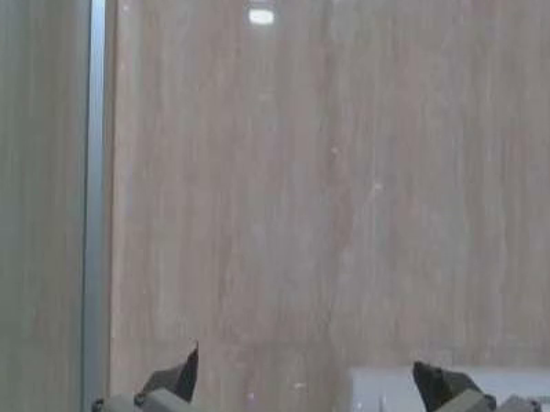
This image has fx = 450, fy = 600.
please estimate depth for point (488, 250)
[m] 0.742 metres
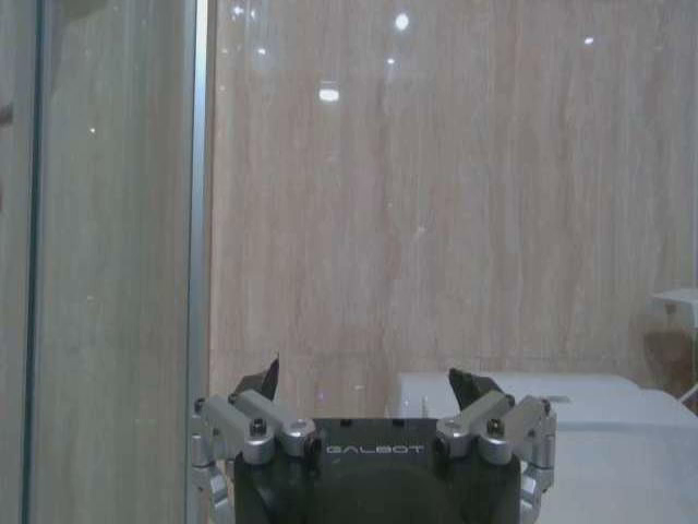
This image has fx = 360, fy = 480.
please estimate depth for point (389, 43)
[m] 0.778 metres
